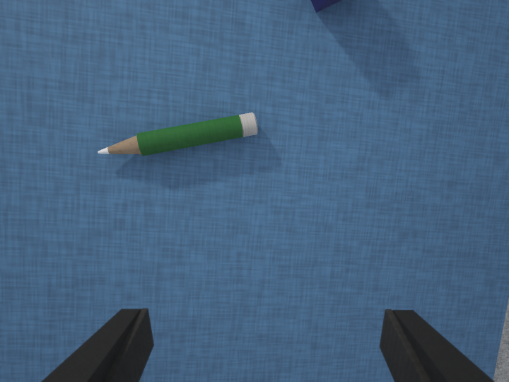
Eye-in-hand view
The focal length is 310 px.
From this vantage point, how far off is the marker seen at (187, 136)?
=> 10 in
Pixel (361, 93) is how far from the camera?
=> 11 in
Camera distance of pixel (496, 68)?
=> 12 in
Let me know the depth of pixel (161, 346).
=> 11 in
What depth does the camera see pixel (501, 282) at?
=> 13 in
